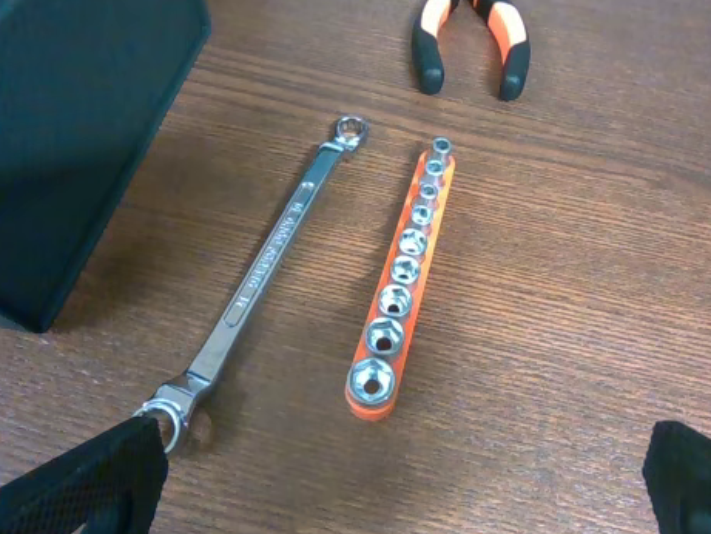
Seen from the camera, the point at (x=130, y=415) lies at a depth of 7.2 in.
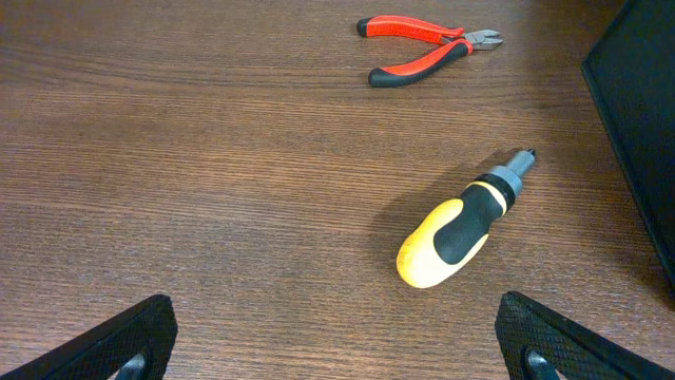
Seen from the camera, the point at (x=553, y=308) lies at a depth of 6.9 in.
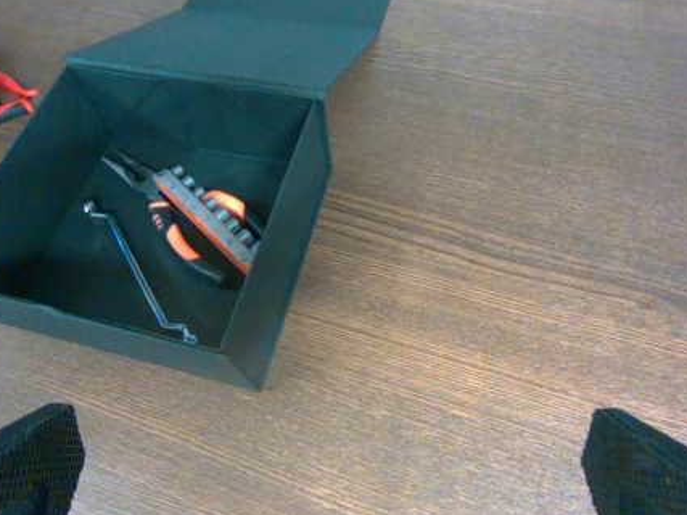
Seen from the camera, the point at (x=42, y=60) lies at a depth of 19.6 in.
